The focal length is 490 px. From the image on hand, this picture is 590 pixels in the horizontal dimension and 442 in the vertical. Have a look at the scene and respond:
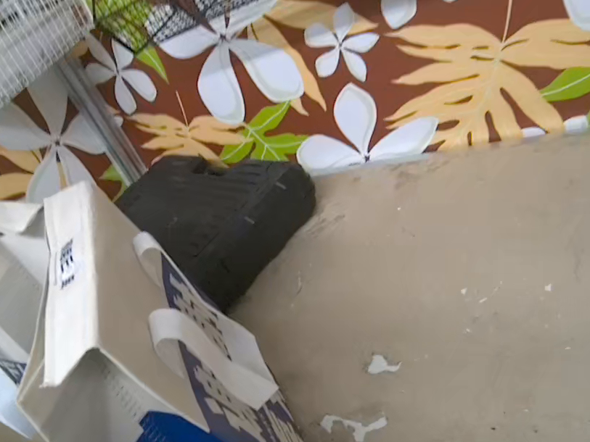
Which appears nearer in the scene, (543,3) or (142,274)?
(142,274)

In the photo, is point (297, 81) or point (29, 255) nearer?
point (29, 255)

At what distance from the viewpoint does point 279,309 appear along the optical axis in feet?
1.942

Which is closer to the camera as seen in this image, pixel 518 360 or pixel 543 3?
pixel 518 360

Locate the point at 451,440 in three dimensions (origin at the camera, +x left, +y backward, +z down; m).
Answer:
(-0.124, -0.398, 0.168)

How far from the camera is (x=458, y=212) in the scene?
602 mm

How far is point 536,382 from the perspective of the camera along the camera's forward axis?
1.351ft

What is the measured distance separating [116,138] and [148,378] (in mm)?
804

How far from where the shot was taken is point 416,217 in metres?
0.624

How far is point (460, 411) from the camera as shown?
41.5 cm

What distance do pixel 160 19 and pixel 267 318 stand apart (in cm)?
45.8

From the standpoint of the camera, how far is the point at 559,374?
41.1 centimetres

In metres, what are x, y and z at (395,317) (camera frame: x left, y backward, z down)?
(-0.100, -0.516, 0.097)

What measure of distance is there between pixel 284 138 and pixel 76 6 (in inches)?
14.25

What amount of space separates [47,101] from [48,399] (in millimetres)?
763

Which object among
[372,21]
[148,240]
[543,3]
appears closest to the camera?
[148,240]

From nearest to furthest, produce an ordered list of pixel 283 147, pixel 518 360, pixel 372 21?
pixel 518 360
pixel 372 21
pixel 283 147

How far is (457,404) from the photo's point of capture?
420 millimetres

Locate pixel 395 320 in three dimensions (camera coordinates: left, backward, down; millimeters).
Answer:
(-101, -514, 99)

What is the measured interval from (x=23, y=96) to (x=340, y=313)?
2.115ft

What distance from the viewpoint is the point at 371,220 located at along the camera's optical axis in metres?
0.655

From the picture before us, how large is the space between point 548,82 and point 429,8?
16.2cm

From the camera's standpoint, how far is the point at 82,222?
0.298 metres
